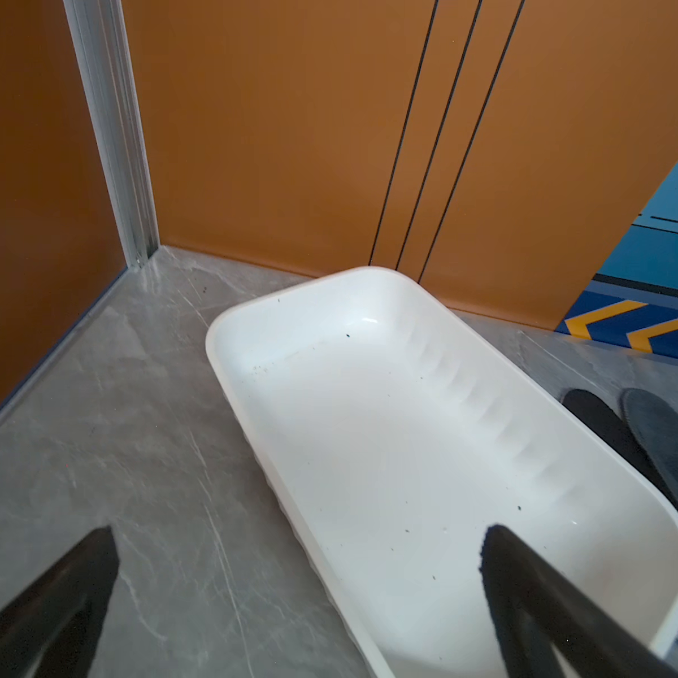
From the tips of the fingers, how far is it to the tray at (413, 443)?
around 293 mm
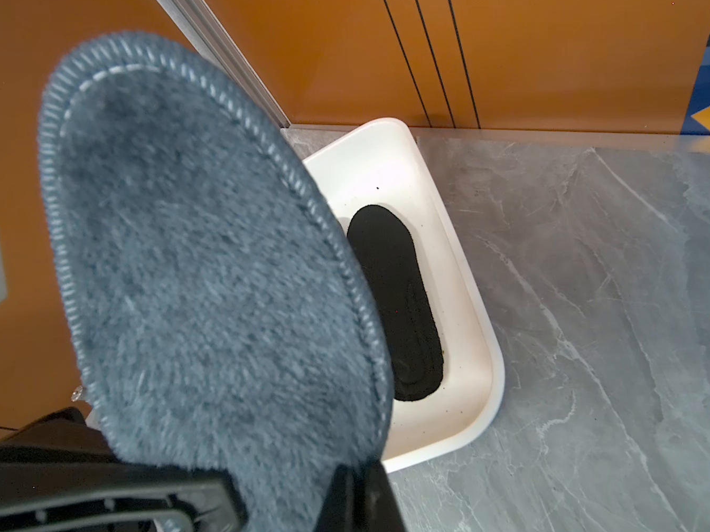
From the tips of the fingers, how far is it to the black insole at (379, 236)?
around 342 mm
